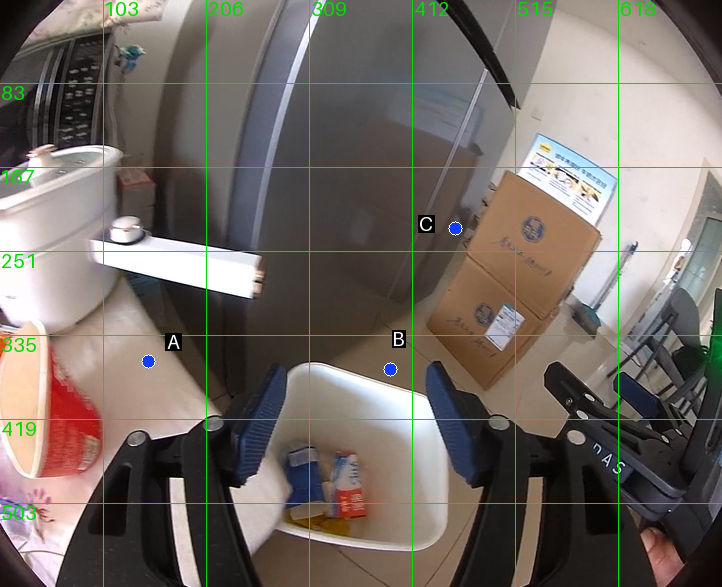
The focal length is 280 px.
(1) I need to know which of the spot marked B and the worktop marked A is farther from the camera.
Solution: spot marked B
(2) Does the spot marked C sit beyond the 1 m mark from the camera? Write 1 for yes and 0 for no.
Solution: 0
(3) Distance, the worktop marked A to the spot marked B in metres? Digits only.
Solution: 0.637
